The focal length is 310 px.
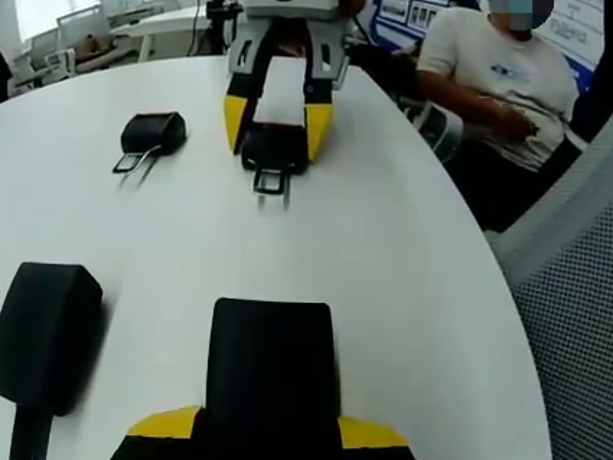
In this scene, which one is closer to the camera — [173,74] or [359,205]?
[359,205]

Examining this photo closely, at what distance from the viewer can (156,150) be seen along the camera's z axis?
23.8 cm

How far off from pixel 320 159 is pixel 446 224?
119mm

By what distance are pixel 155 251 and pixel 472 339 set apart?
0.200m

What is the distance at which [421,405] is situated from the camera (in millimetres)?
126

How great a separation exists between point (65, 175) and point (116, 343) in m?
0.192

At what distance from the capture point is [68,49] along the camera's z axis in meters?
1.444

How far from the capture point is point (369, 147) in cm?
29.6

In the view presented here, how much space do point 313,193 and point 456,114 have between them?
816mm

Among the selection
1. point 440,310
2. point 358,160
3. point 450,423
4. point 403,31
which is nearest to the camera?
point 450,423

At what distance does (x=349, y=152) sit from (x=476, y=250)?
0.466ft

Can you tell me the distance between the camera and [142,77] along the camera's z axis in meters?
0.425

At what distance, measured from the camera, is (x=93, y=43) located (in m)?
1.625

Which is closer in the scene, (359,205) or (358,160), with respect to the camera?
(359,205)

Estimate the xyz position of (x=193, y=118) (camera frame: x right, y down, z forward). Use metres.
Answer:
(-0.116, -0.124, 0.301)

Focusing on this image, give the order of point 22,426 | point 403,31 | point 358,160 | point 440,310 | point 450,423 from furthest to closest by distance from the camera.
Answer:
point 403,31 → point 358,160 → point 440,310 → point 450,423 → point 22,426

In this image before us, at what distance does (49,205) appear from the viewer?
185 mm

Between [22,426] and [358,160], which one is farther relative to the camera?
[358,160]

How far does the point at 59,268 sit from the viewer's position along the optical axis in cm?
11.4

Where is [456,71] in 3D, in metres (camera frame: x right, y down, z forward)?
(0.478, -0.505, 0.784)

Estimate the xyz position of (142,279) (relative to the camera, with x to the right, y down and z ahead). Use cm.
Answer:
(-9.2, 2.6, 15.3)

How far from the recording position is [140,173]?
0.729 feet

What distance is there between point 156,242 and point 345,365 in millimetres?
131
